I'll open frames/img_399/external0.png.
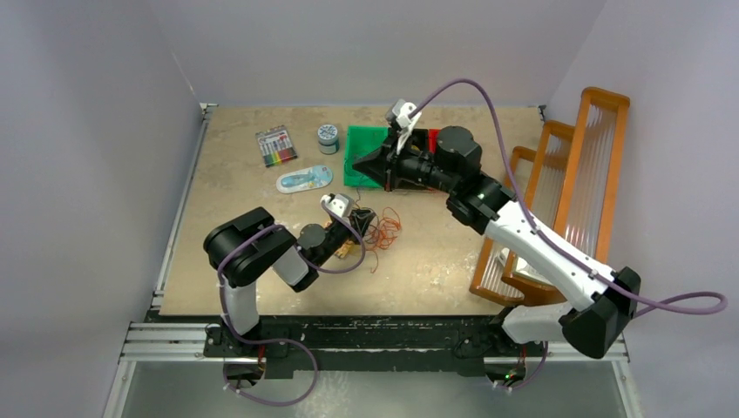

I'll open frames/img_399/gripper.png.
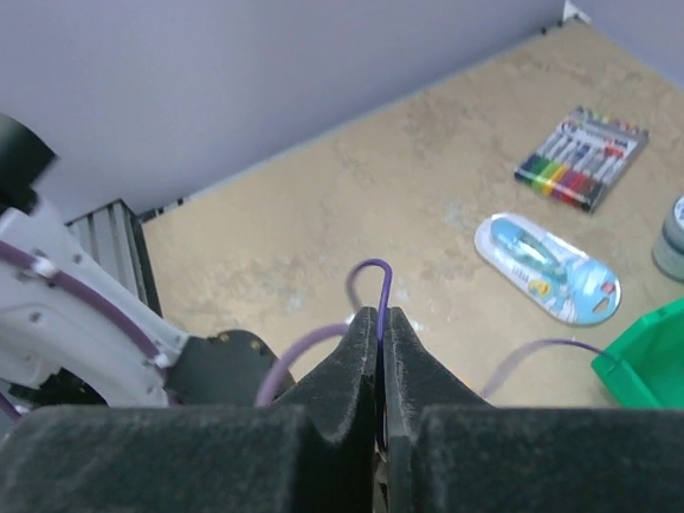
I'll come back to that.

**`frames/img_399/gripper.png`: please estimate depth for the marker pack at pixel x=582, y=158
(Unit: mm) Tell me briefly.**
The distance from the camera to the marker pack at pixel x=582, y=158 is 600 mm.

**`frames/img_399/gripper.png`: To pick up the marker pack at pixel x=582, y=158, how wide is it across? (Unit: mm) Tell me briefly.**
For the marker pack at pixel x=582, y=158, the width is 101 mm.

